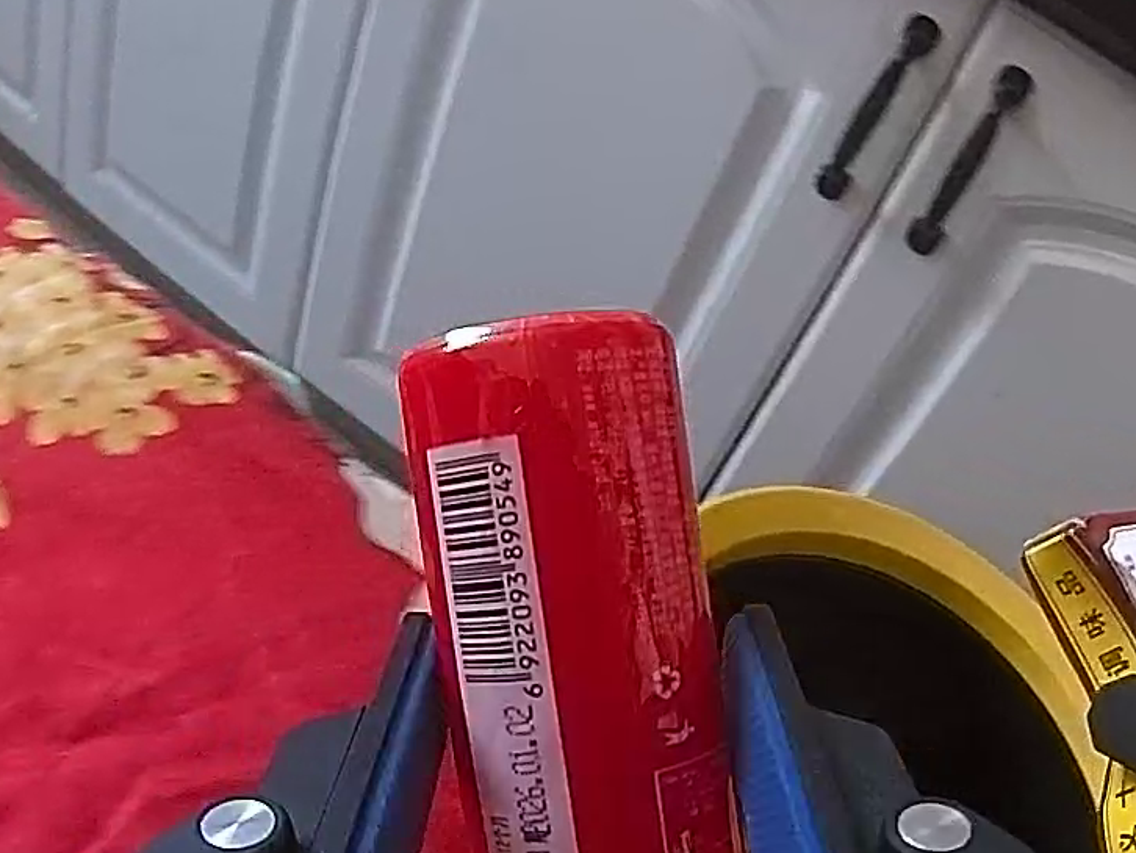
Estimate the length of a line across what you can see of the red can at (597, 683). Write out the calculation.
Physical span ≈ 3.1 cm
Endpoints: (450, 705), (719, 665)
Apparent span = √((719 - 450)² + (705 - 665)²) = 272 px
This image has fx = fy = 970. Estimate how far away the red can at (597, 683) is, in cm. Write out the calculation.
Depth = focal length · physical span / apparent span = 970 · 3.1 / 272 = 11.1 cm
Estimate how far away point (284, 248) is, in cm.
83.6
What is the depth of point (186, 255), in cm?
92.5
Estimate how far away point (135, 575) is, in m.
0.21
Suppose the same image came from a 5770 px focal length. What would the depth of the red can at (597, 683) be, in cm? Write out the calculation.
Depth = focal length · physical span / apparent span = 5770 · 3.1 / 272 = 65.8 cm
